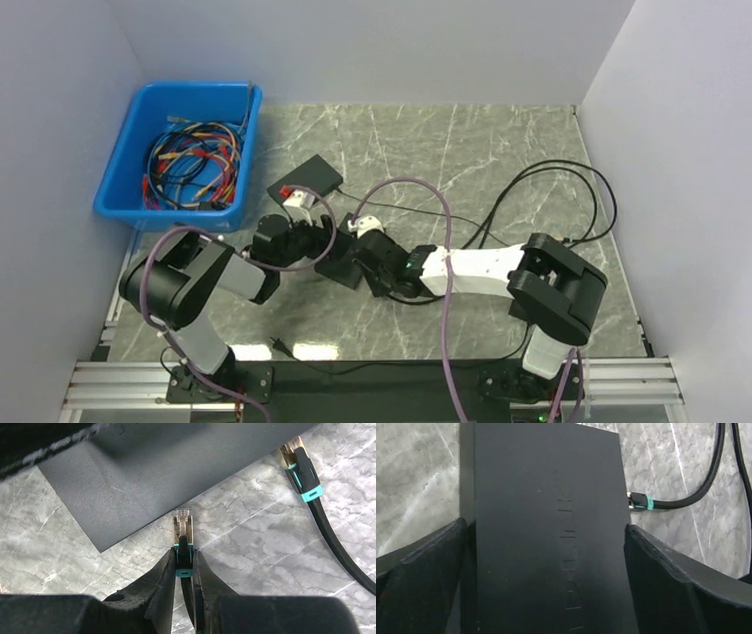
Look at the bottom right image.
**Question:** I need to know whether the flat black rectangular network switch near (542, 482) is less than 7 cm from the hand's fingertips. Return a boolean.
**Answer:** true

